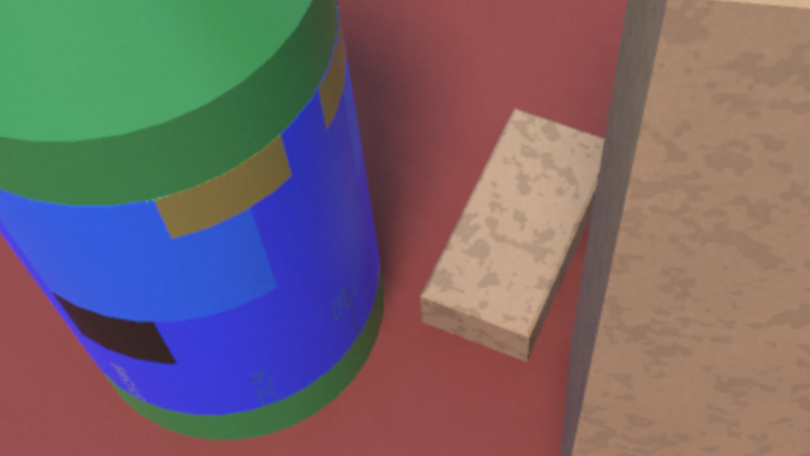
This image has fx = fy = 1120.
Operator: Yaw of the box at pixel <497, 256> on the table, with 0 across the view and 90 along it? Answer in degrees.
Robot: ~65°
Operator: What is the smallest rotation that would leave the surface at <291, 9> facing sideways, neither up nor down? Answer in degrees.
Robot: ~33°
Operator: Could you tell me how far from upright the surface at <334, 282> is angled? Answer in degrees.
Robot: ~0°
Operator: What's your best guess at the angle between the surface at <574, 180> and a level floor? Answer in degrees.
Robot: ~0°
